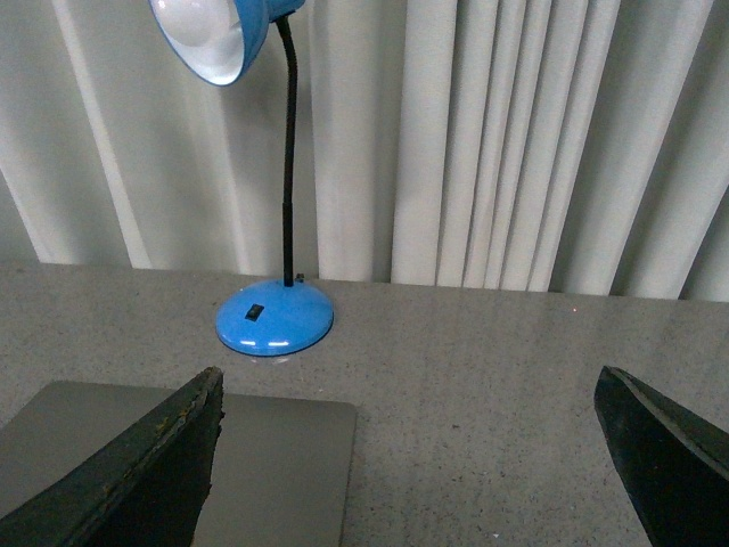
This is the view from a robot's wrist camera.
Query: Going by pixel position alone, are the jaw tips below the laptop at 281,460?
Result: No.
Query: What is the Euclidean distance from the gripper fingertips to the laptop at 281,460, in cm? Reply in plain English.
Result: Something like 31.1 cm.
